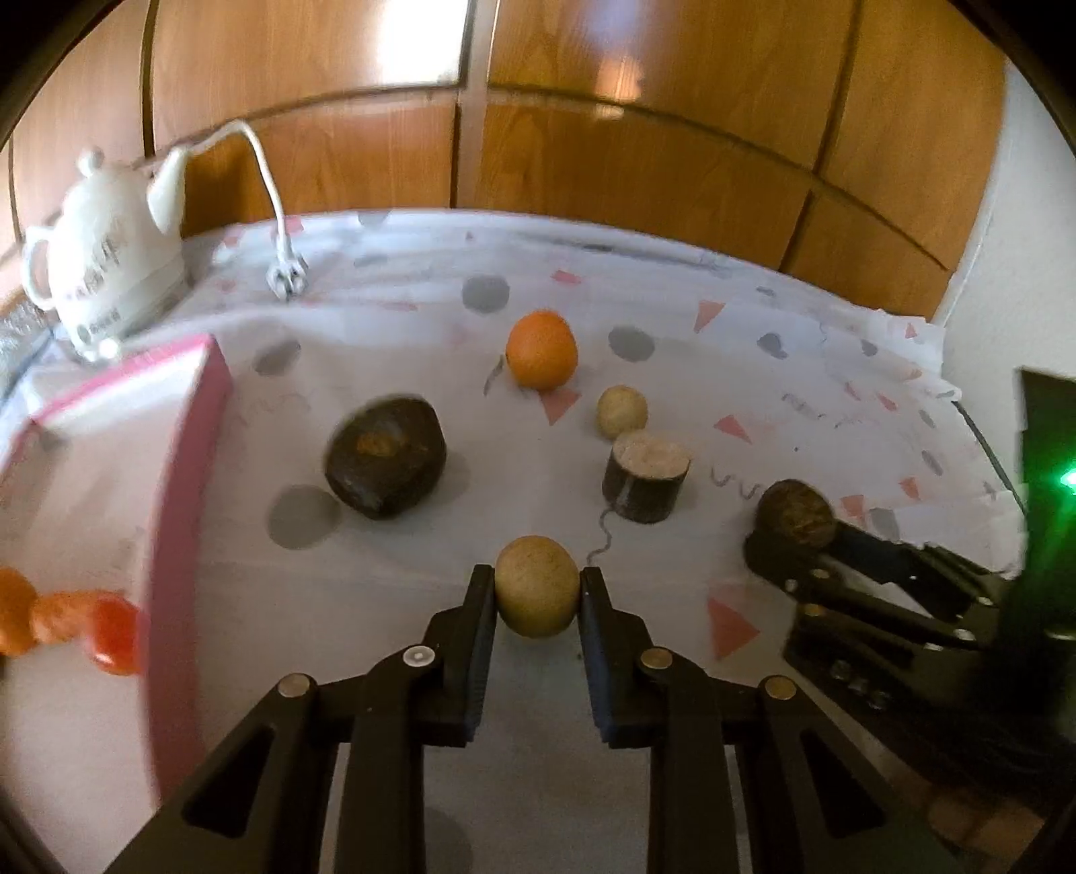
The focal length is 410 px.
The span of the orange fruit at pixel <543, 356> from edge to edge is four centimetres.
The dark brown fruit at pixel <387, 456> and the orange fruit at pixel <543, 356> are nine centimetres apart.
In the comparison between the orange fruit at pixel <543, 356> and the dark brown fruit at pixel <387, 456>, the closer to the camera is the dark brown fruit.
